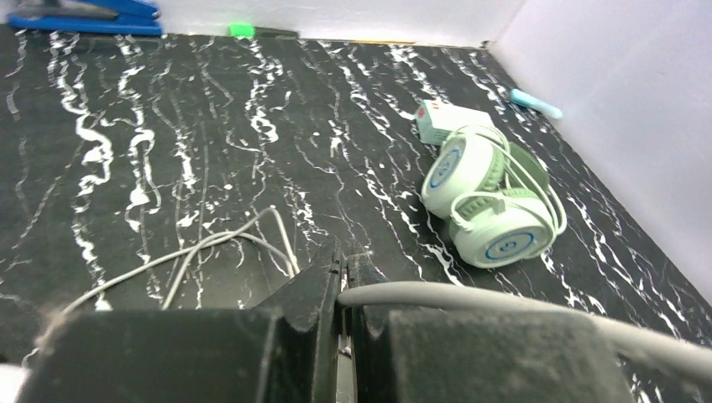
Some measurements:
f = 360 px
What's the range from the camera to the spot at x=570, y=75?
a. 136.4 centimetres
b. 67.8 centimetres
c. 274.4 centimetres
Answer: b
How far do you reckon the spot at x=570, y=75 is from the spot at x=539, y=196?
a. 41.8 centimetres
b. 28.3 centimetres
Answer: a
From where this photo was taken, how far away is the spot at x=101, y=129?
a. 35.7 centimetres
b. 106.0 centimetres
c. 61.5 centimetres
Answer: a
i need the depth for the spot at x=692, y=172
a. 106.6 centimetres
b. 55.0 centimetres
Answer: b
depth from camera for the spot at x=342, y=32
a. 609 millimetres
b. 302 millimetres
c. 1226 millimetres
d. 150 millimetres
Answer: a
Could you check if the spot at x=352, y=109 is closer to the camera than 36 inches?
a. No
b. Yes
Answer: b
